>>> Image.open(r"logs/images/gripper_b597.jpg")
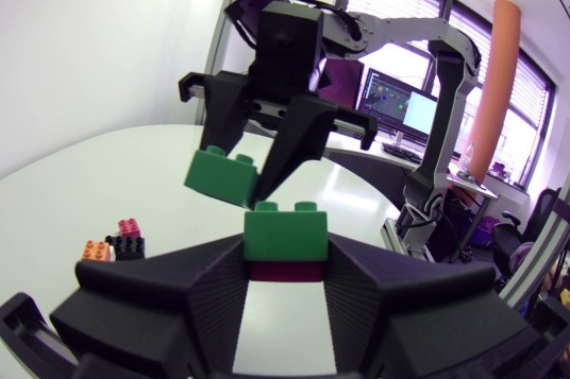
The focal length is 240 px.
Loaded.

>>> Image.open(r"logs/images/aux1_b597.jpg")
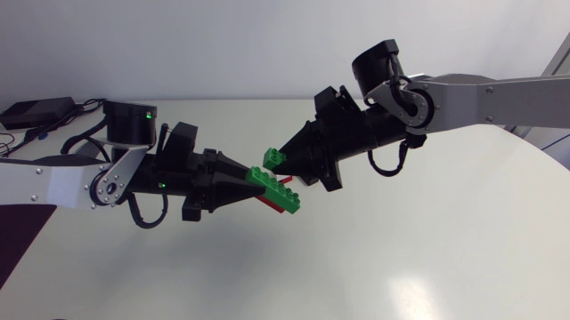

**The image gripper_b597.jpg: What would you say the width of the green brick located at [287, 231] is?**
Approx. 20 mm

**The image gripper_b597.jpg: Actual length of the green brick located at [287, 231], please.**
Approx. 32 mm

